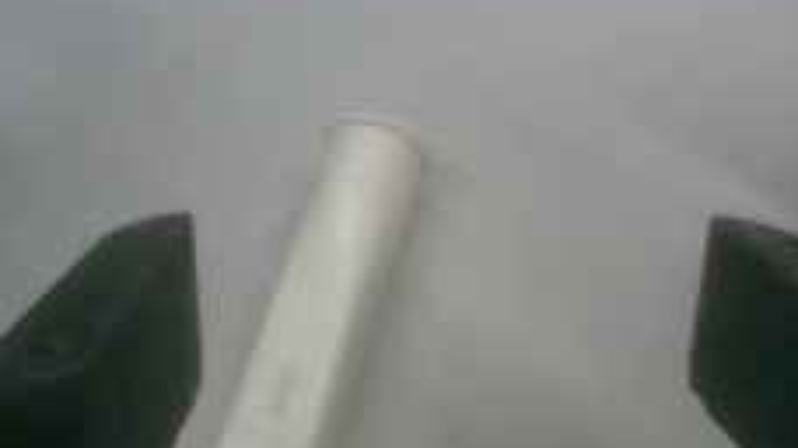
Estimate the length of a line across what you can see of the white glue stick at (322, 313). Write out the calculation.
True size ≈ 2.1 cm
Opposite edges: (274, 296), (369, 330)
Apparent size = √((369 − 274)² + (330 − 296)²) = 101 px
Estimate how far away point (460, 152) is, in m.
0.204
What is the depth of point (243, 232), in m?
0.197
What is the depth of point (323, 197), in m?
0.173
